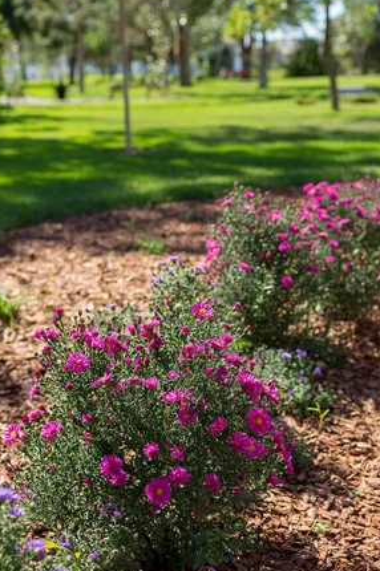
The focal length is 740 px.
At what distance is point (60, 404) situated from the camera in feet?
8.51

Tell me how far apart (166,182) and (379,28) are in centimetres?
5712

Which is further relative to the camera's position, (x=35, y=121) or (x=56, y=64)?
(x=56, y=64)

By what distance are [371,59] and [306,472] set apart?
213 feet

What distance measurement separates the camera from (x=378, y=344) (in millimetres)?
4710

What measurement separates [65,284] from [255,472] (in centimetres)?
323

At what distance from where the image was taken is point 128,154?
36.9 feet

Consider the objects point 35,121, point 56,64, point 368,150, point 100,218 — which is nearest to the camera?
point 100,218

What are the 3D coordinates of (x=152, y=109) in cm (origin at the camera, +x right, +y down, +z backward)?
(-112, -521, -2210)

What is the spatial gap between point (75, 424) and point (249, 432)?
570mm

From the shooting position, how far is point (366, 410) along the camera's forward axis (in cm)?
388

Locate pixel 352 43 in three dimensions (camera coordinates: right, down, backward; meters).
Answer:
(12.94, -19.26, -59.12)

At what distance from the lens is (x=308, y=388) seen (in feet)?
12.4

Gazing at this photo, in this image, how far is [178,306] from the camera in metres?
3.02

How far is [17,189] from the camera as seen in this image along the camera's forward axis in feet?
27.7

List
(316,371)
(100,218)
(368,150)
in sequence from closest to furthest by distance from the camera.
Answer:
(316,371) → (100,218) → (368,150)

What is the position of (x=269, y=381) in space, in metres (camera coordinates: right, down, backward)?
(0.36, 0.44, -3.37)

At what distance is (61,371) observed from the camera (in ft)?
8.26

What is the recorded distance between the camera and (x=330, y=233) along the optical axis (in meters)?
4.86

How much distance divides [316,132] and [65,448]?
43.4ft

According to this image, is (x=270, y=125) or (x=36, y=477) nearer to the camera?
(x=36, y=477)

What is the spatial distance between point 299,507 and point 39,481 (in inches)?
46.3

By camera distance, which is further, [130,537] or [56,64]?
[56,64]
